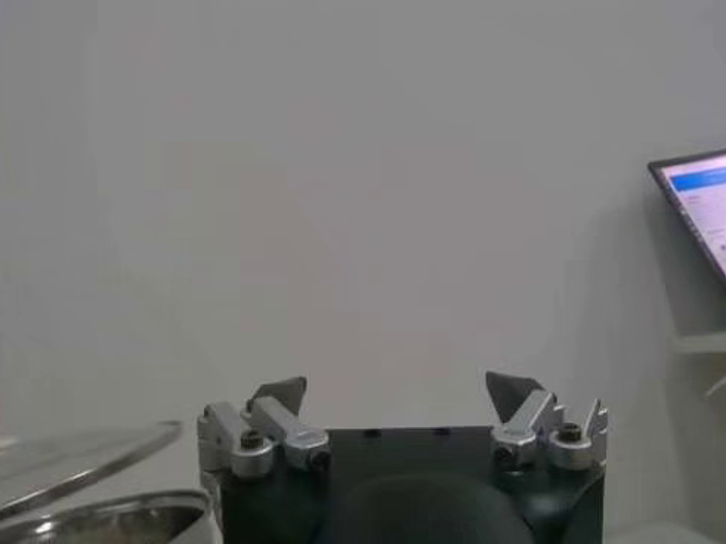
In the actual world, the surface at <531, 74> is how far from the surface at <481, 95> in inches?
3.7
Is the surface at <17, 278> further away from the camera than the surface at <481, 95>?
Nope
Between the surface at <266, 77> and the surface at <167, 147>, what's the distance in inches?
6.8
